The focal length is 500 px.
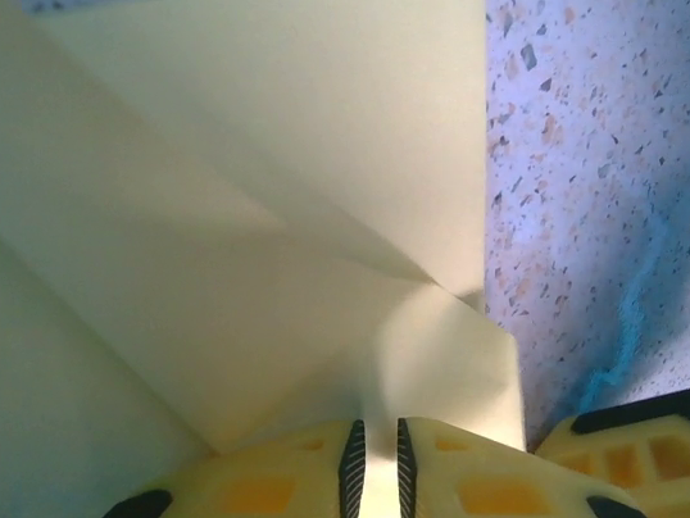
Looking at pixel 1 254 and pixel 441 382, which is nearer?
pixel 1 254

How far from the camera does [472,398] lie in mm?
108

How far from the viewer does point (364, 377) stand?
0.087 meters

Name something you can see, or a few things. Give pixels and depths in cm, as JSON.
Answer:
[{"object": "folded paper", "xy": [254, 207], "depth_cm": 6.5}]

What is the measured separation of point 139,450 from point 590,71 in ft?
0.334

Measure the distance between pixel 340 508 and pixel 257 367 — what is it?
0.023 metres

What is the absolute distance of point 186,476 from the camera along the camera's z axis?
0.068 meters

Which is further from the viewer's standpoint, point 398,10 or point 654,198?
point 654,198

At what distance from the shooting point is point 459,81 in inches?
3.04

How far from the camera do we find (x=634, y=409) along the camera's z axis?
0.126 meters

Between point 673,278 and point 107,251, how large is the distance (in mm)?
166

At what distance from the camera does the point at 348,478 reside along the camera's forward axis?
75 mm

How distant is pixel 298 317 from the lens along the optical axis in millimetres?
75

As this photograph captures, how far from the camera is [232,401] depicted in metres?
0.074

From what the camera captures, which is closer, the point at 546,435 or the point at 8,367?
the point at 8,367

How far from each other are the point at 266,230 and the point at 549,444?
4.23 inches

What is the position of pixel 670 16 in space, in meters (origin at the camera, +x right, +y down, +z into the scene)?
(0.071, -0.053, 0.104)

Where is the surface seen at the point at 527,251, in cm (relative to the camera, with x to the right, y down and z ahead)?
(3.9, -0.2, 10.4)
